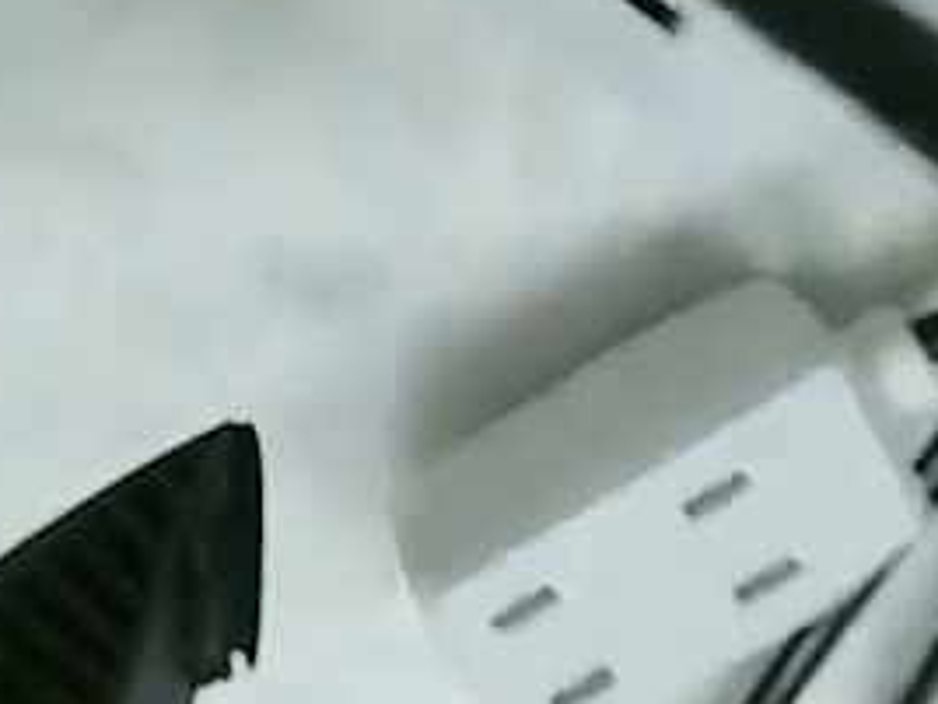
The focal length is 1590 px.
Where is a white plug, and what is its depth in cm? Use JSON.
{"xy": [708, 485], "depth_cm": 16.0}
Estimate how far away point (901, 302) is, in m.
0.173
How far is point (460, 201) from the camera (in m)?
0.165
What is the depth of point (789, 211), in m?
0.168
